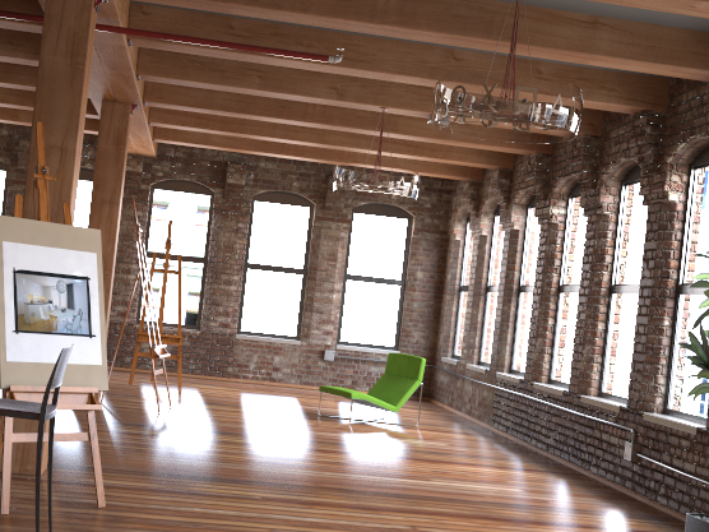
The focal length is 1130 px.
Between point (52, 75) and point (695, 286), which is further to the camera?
point (52, 75)

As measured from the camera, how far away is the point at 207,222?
16597 millimetres

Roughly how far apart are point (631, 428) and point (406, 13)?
3.97 metres

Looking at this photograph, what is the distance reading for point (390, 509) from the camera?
7.25m

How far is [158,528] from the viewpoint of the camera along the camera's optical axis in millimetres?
5908

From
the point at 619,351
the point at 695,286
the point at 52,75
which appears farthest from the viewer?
the point at 619,351

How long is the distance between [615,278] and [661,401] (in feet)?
5.74

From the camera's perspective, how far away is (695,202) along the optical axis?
356 inches

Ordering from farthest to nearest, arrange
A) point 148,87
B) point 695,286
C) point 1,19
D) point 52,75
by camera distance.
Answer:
point 148,87 > point 1,19 > point 52,75 > point 695,286

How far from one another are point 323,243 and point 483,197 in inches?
112

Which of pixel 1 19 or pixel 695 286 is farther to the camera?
pixel 1 19

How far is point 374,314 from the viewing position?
1690 centimetres

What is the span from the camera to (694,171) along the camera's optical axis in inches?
358

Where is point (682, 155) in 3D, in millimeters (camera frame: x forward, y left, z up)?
(9029, -2605, 878)

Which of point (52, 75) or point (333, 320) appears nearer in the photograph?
point (52, 75)

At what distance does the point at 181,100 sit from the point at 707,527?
725cm

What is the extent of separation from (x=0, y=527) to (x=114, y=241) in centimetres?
617

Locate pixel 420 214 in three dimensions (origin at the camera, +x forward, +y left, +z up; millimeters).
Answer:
(16830, -974, 755)

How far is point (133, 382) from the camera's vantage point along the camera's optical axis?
14467mm

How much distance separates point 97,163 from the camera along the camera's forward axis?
37.6 ft

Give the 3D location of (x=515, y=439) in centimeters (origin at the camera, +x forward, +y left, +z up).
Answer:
(1230, -176, -189)

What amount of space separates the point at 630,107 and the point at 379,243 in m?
8.00

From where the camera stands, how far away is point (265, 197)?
1668cm
